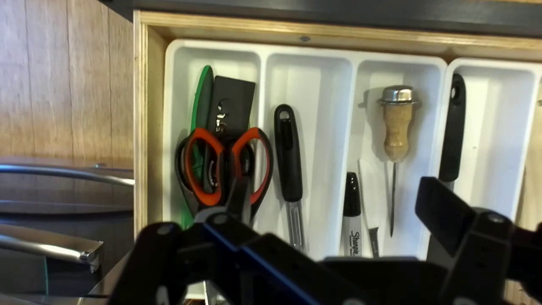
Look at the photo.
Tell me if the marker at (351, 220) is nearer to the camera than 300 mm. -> no
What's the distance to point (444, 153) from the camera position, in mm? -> 350 mm
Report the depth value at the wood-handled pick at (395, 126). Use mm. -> 340 mm
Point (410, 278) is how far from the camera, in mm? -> 87 mm
